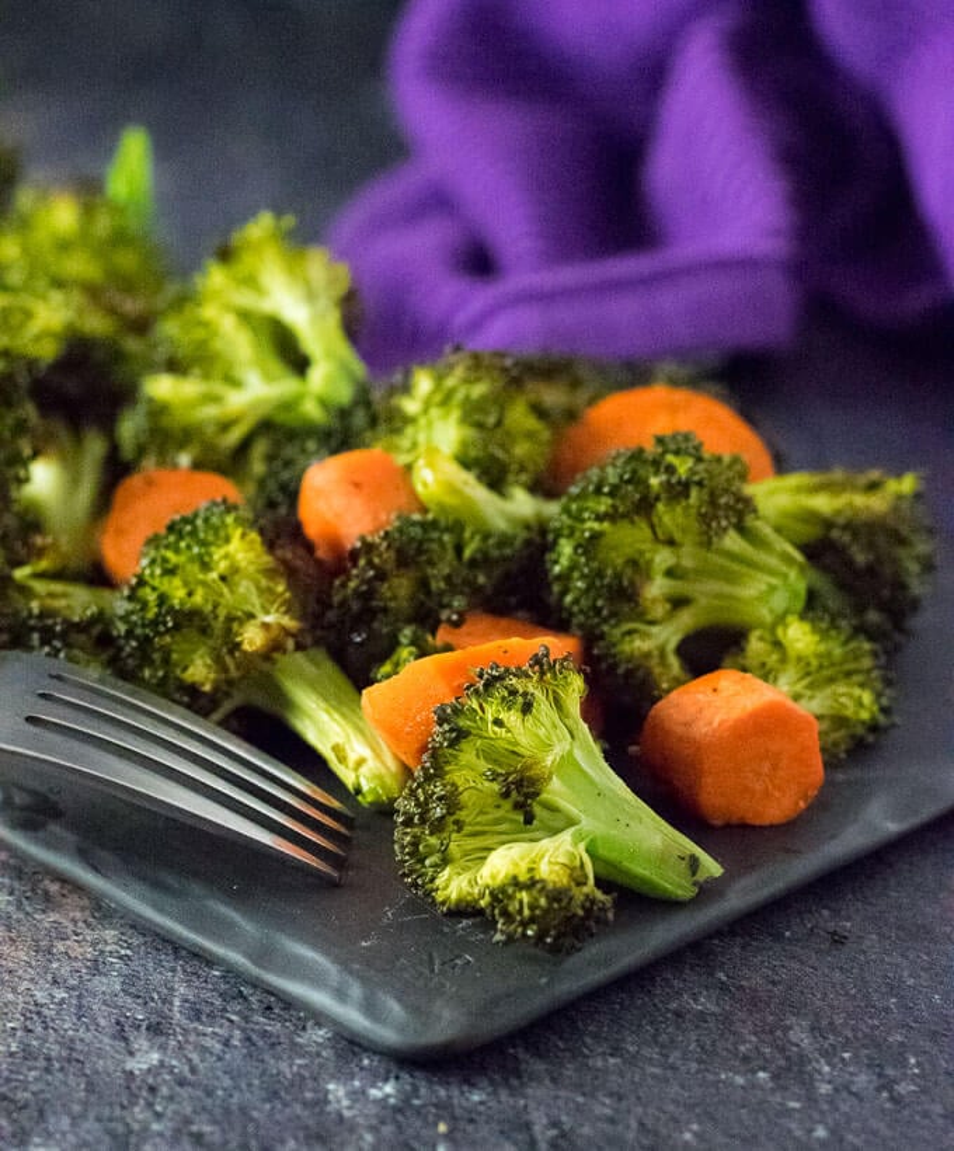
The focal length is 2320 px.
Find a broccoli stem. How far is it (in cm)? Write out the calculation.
Location: (324, 720)
Opposite edges: (264, 664), (400, 792)
Apparent span = sqrt((400 - 264)^2 + (792 - 664)^2) = 187 px
True span ≈ 3.0 cm
Distance from the camera = focal length * true span / apparent span = 2320 * 3.0 / 187 = 37.2 cm
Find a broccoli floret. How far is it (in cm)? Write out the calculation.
Location: (533, 813)
Opposite edges: (435, 726), (690, 897)
Apparent span = sqrt((690 - 435)^2 + (897 - 726)^2) = 307 px
True span ≈ 4.4 cm
Distance from the camera = focal length * true span / apparent span = 2320 * 4.4 / 307 = 33.3 cm
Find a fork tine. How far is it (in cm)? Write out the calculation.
Location: (195, 758)
Opposite edges: (38, 694), (347, 828)
Apparent span = sqrt((347 - 38)^2 + (828 - 694)^2) = 337 px
True span ≈ 5.1 cm
Distance from the camera = focal length * true span / apparent span = 2320 * 5.1 / 337 = 35.1 cm
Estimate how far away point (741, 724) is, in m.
0.353
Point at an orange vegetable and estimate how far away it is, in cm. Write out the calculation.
Location: (648, 423)
Opposite edges: (556, 440), (749, 426)
Apparent span = sqrt((749 - 556)^2 + (440 - 426)^2) = 194 px
True span ≈ 3.5 cm
Distance from the camera = focal length * true span / apparent span = 2320 * 3.5 / 194 = 41.9 cm
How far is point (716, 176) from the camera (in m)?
0.550
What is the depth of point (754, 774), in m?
0.352
